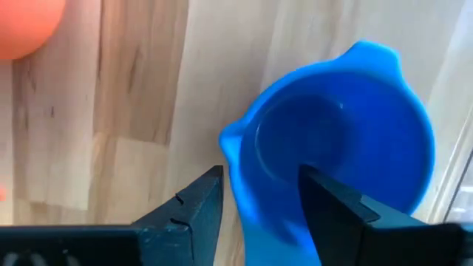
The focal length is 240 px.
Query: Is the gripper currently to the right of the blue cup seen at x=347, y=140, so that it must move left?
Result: no
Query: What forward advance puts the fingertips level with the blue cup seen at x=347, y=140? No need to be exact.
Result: 2 cm from the fingertips.
